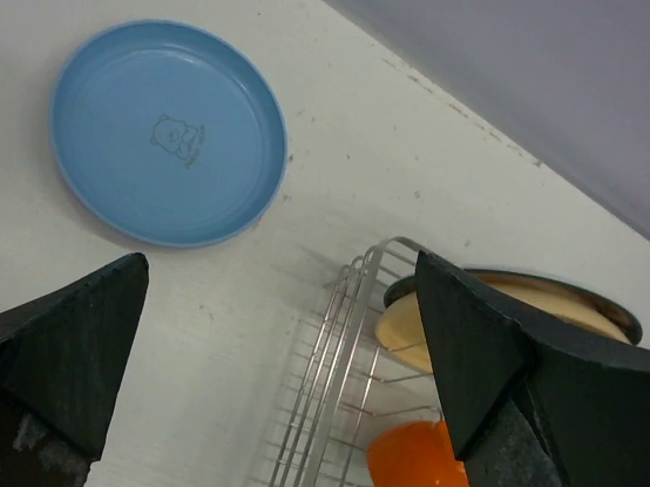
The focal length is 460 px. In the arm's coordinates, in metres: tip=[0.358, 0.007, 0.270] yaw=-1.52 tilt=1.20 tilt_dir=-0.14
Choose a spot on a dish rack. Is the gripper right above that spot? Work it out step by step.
Dish rack: pixel (377, 393)
Going straight down, the gripper lands at: (149, 327)
Gap right in the image ≈ 0.221 m
Gap up in the image ≈ -0.057 m
Image right, in the arm's axes = (cos(yaw), sin(yaw)) = (cos(-1.52), sin(-1.52)) = (0.051, -0.999)
Image up, in the arm's axes = (-sin(yaw), cos(yaw)) = (0.999, 0.051)
Move = gap right × image right + gap up × image up = 0.221 × (0.051, -0.999) + (-0.057) × (0.999, 0.051) = (-0.046, -0.224) m
Goal = tip + move = (0.358, 0.007) + (-0.046, -0.224) = (0.312, -0.217) m
Distance to move = √((-0.046)² + (-0.224)²) = 0.229 m
Lined up (within 0.02 m)? 0.229 ≥ 0.02, so no
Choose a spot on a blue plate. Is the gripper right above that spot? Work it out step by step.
Blue plate: pixel (168, 122)
Going straight down, the gripper lands at: (149, 327)
Gap right in the image ≈ -0.003 m
Gap up in the image ≈ 0.174 m
Image right, in the arm's axes = (cos(yaw), sin(yaw)) = (cos(-1.52), sin(-1.52)) = (0.051, -0.999)
Image up, in the arm's axes = (-sin(yaw), cos(yaw)) = (0.999, 0.051)
Move = gap right × image right + gap up × image up = -0.003 × (0.051, -0.999) + 0.174 × (0.999, 0.051) = (0.174, 0.012) m
Goal = tip + move = (0.358, 0.007) + (0.174, 0.012) = (0.532, 0.019) m
Distance to move = √(0.174² + 0.012²) = 0.174 m
Lined up (within 0.02 m)? 0.174 ≥ 0.02, so no
